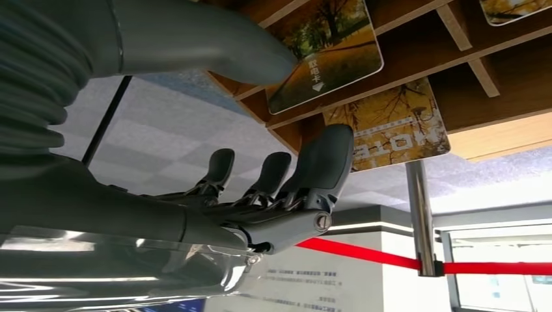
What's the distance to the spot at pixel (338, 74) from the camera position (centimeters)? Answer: From where the picture was taken, the spot at pixel (338, 74) is about 15.5cm away.
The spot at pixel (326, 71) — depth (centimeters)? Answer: Seen from the camera, the spot at pixel (326, 71) lies at a depth of 16.0cm.
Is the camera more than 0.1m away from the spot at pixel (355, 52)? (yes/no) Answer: Yes
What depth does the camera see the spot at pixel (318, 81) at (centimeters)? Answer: The range from the camera to the spot at pixel (318, 81) is 16.2cm.
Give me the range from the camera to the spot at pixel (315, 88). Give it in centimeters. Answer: The distance between the lens and the spot at pixel (315, 88) is 16.2cm.
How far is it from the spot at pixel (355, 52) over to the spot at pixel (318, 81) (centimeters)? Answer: The estimated distance from the spot at pixel (318, 81) to the spot at pixel (355, 52) is 2.4cm.
